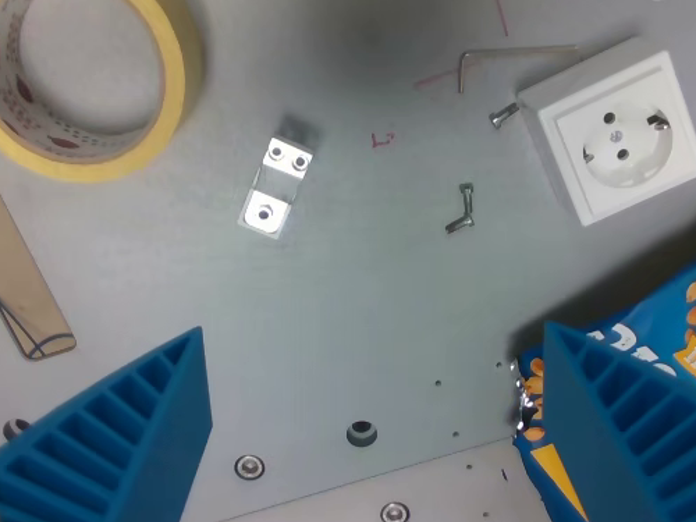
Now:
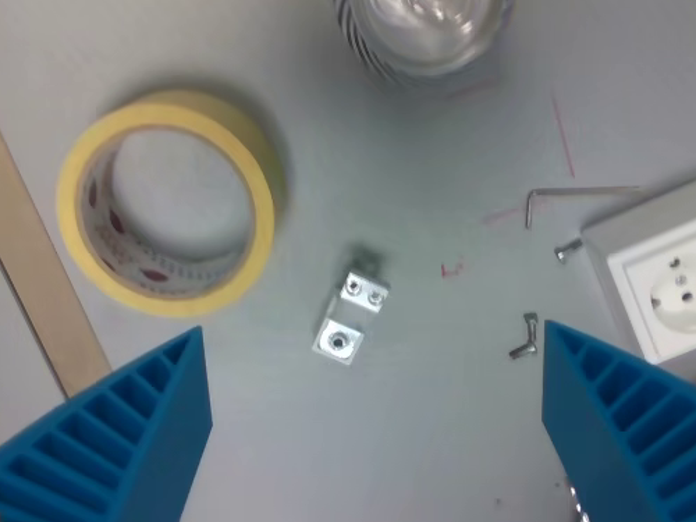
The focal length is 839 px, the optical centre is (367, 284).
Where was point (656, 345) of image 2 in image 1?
[590, 203]
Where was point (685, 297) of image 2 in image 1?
[620, 154]
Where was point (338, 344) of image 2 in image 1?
[264, 216]
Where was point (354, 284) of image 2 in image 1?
[277, 150]
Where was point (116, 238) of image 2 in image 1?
[23, 106]
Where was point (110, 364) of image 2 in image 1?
[26, 243]
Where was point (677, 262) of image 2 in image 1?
[612, 117]
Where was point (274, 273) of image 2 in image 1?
[197, 145]
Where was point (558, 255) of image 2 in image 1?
[493, 121]
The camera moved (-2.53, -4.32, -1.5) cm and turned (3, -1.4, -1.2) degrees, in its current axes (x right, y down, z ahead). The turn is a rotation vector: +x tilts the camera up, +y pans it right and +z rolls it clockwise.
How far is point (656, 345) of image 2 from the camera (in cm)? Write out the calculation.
In image 1: (590, 203)
Lens distortion: small
With the camera's turn undone = (590, 203) rotated by (-3, 1.4, 1.2) degrees = (612, 252)
Disparity in y = 252 - 345 = -93 px
Pixels from centre = 252 - 284 = -32 px
Depth = (focal length * move down - pixels from centre * move ahead) / disparity = (839 * (-4.32) - (-32) * (-1.5)) / (-93) = (-3624.48 - 48) / (-93) = -3672.48 / (-93) = 39.5 cm
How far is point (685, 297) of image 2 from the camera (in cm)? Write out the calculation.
In image 1: (620, 154)
Lens distortion: small
With the camera's turn undone = (620, 154) rotated by (-3, 1.4, 1.2) degrees = (643, 203)
Disparity in y = 203 - 297 = -94 px
Pixels from centre = 203 - 284 = -81 px
Depth = (focal length * move down - pixels from centre * move ahead) / disparity = (839 * (-4.32) - (-81) * (-1.5)) / (-94) = (-3624.48 - 121.5) / (-94) = -3745.98 / (-94) = 39.9 cm
